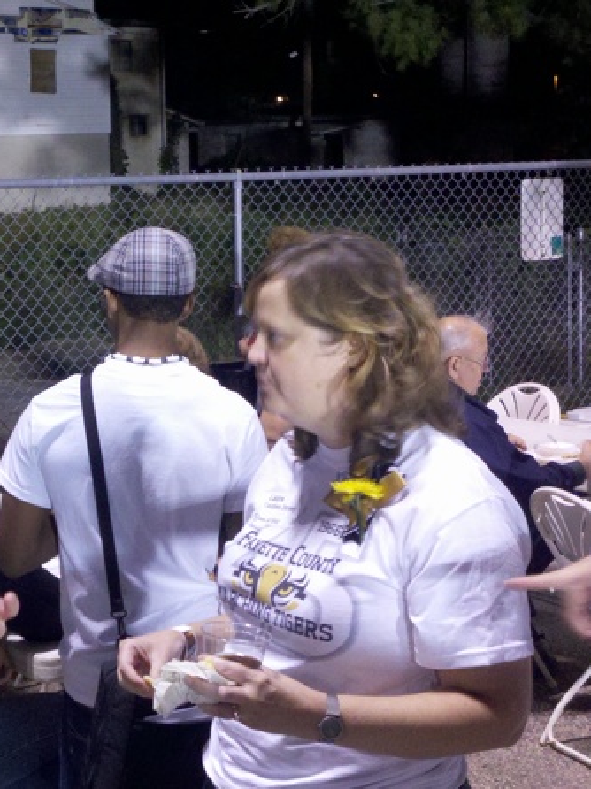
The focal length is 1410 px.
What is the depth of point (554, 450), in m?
5.561
